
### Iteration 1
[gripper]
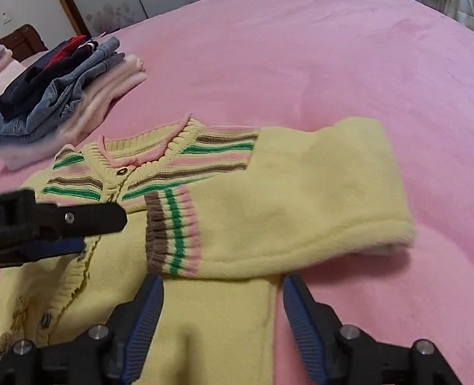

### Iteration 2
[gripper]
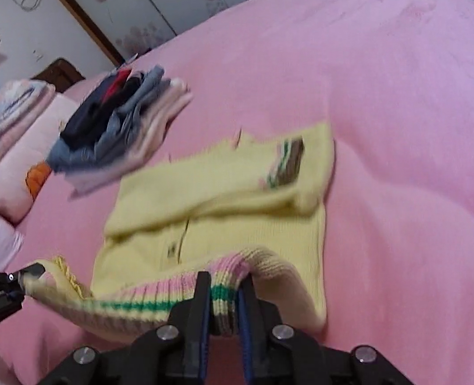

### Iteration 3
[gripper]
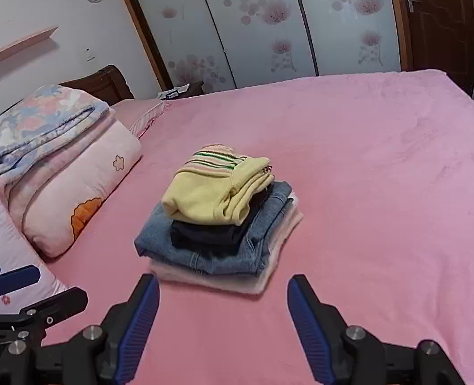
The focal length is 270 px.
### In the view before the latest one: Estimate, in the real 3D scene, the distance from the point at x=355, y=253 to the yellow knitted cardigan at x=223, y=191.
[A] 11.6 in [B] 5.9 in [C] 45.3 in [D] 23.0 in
B

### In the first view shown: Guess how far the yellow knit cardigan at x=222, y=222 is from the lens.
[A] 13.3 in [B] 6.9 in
B

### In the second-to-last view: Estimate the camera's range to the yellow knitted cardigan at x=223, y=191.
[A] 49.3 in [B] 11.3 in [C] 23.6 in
B

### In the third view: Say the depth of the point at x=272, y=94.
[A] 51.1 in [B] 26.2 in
A

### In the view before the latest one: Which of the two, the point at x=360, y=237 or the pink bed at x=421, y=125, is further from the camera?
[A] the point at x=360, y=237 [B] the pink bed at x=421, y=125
B

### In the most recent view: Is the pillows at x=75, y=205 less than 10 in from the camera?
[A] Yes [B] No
B

